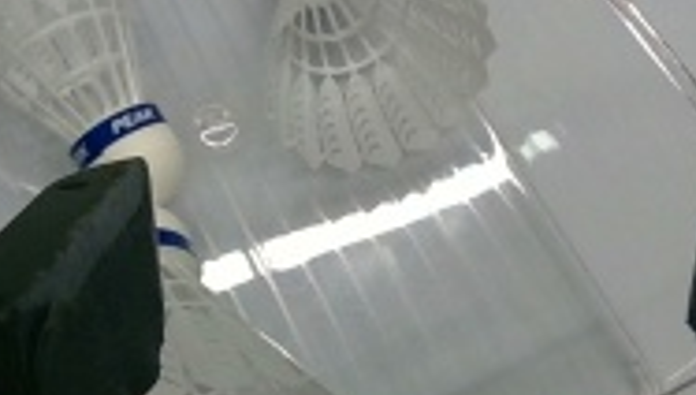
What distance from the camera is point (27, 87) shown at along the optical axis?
8.01 inches

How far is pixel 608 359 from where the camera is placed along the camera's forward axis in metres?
0.216

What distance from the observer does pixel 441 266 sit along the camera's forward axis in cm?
22.6

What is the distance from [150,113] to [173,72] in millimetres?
46

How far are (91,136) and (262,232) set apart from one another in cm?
5.2

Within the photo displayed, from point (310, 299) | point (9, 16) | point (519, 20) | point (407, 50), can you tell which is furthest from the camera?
point (519, 20)

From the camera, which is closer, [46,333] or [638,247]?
[46,333]

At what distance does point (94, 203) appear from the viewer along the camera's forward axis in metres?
0.093

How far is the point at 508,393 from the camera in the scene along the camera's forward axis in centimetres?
20.9

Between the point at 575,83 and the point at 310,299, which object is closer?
the point at 310,299

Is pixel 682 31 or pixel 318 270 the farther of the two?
pixel 682 31

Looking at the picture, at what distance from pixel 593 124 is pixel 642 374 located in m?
0.082

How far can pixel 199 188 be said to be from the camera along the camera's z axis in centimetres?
23.1

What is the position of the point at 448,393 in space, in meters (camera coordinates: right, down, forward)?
(0.026, 0.051, 0.208)

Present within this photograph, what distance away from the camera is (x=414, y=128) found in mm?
242

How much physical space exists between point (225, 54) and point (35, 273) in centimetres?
18.5

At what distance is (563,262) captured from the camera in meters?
0.230

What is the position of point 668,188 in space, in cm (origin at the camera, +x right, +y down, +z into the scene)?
(9.9, -0.3, 24.7)

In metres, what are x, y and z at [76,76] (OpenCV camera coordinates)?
(-0.066, -0.029, 0.202)

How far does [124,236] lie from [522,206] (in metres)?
0.164

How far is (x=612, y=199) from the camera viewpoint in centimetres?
24.3

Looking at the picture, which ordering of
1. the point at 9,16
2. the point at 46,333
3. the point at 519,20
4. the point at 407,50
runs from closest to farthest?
the point at 46,333, the point at 9,16, the point at 407,50, the point at 519,20
